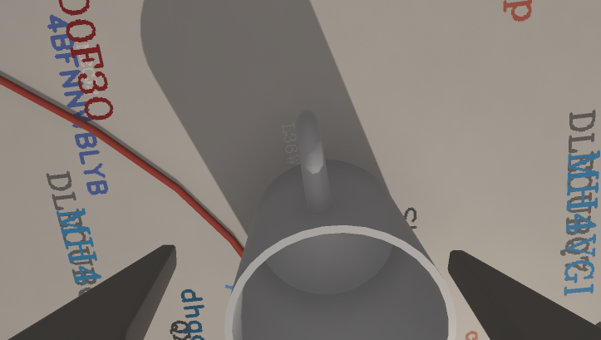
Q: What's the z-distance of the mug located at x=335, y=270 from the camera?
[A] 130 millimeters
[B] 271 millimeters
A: B
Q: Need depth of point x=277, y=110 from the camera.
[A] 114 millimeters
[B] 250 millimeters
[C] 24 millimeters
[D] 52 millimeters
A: B
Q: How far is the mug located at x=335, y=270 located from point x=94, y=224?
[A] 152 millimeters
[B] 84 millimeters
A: A
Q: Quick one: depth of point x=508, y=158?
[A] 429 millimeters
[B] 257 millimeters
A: B
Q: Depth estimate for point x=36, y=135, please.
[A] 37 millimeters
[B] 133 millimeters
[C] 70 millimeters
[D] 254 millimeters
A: D
